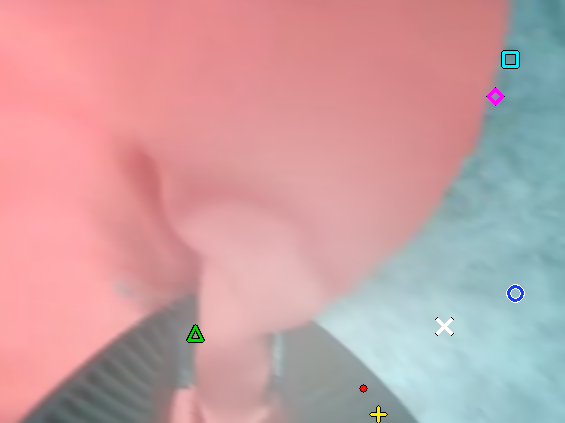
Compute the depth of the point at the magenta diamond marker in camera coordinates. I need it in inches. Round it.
4 in
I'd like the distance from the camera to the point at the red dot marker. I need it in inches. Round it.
4 in
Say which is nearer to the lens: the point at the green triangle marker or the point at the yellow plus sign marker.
the point at the yellow plus sign marker
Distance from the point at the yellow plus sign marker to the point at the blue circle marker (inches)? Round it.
2 in
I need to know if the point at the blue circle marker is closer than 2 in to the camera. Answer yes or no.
no
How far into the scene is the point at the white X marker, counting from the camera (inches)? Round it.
5 in
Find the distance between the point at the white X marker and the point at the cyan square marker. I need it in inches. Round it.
2 in
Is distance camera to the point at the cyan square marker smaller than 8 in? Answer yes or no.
yes
